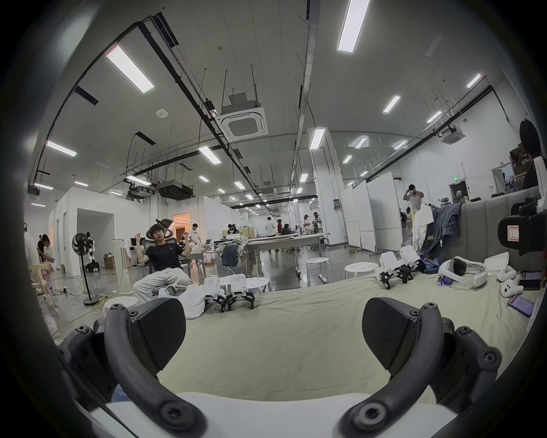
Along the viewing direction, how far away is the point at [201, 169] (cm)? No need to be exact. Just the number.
734
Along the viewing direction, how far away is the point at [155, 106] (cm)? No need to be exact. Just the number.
334
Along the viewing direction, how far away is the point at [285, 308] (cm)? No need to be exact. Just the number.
72
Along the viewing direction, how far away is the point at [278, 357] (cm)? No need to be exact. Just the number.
37
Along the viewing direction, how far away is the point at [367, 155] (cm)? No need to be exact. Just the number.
703
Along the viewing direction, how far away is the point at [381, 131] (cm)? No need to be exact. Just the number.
606
